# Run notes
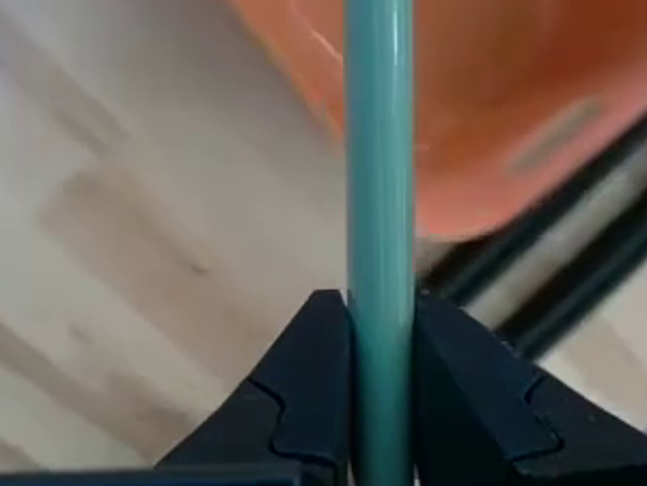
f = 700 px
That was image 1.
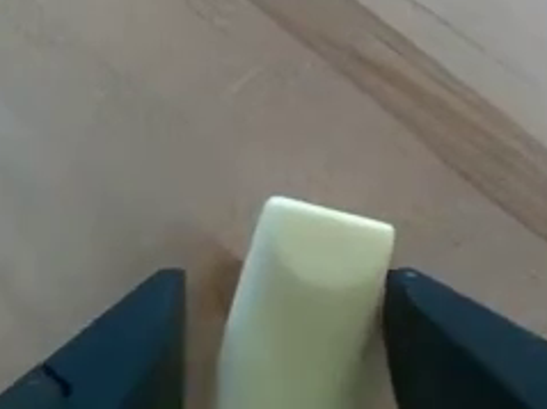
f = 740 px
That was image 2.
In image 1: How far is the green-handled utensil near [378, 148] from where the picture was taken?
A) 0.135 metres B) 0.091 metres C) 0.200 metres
B
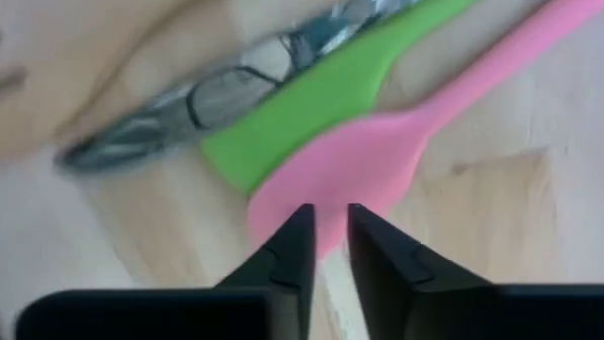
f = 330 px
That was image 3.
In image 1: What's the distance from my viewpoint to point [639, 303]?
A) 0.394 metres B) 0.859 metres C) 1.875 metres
A
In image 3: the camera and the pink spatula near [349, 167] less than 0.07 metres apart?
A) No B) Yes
A
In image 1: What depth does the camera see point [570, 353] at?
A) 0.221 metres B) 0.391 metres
B
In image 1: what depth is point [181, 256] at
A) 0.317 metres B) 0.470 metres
A
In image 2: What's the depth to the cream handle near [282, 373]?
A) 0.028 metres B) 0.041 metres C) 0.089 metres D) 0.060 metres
C
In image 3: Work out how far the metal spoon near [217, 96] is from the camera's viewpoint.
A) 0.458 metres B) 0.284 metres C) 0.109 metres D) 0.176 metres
C
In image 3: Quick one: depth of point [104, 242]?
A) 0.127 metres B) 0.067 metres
A
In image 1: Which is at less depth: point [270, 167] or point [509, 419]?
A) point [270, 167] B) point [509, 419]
B
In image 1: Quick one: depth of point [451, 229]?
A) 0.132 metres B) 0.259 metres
B
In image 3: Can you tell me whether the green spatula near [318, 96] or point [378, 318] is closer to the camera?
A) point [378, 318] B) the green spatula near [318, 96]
A
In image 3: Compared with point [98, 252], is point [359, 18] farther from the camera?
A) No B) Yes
A
